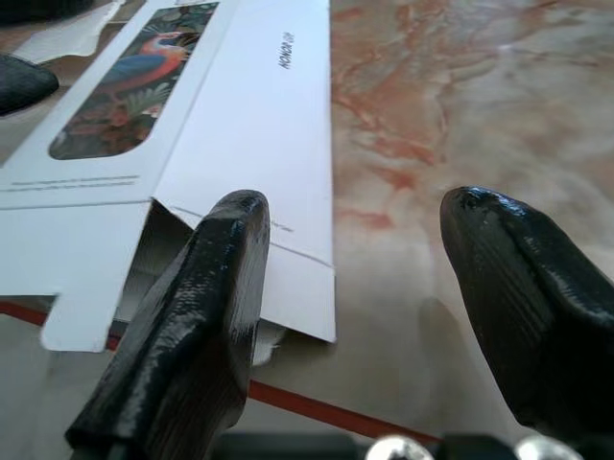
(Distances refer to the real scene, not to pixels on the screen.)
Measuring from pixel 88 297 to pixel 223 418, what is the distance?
0.047m

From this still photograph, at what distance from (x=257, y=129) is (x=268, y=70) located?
0.151ft

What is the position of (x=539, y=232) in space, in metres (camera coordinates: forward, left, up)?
(0.067, -0.041, -0.002)

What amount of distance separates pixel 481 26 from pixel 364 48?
71 mm

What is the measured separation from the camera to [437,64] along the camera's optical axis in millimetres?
205

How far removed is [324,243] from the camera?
0.127 metres

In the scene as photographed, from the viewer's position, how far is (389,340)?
0.105 meters

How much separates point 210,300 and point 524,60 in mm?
210

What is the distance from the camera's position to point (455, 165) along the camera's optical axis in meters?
0.150

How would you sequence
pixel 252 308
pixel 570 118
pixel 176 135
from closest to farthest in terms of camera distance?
1. pixel 252 308
2. pixel 176 135
3. pixel 570 118

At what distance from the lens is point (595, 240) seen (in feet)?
0.387

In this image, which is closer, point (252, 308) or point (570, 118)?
point (252, 308)

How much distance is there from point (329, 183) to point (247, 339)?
83mm

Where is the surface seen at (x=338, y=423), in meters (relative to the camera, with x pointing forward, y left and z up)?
(0.094, -0.009, -0.048)

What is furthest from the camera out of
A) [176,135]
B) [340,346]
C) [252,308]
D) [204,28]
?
[204,28]

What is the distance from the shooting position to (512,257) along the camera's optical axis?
6.6 centimetres

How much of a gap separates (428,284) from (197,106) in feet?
0.336

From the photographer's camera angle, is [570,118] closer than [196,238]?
No

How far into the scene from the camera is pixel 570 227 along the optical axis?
0.402ft

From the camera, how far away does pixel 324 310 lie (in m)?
0.111

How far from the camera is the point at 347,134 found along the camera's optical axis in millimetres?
172

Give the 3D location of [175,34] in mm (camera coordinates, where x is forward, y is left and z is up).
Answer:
(187, 61, 90)
